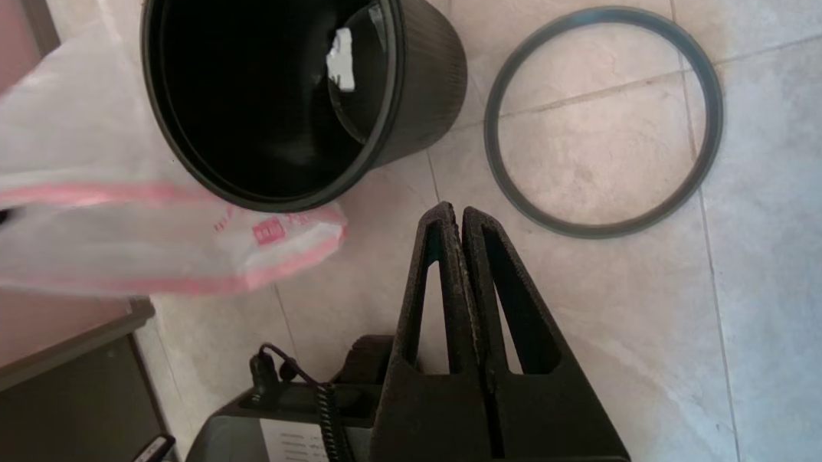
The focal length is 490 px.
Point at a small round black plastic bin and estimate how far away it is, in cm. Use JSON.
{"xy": [277, 139], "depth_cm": 56.1}
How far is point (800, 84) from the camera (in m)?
0.479
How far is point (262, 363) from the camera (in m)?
0.547
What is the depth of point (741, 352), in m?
0.559
